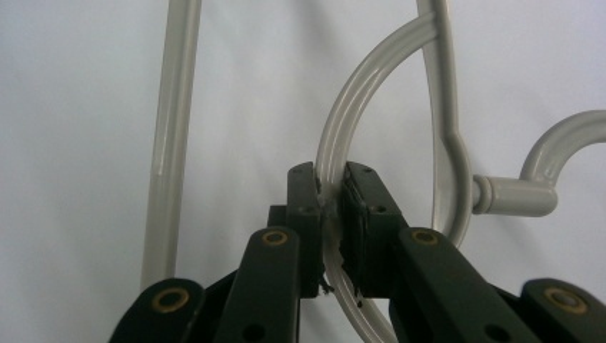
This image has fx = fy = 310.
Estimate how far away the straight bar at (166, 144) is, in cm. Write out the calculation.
Physical size ≈ 1.6 cm
Edge pixels: (154, 143), (186, 146)
Apparent size = √((186 − 154)² + (146 − 143)²) = 32 px
Distance from the camera = focal length × physical size / apparent size = 310 × 1.6 / 32 = 15.5 cm
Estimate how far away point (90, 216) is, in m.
0.152
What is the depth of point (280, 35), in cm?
18.0
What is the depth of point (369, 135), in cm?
17.3
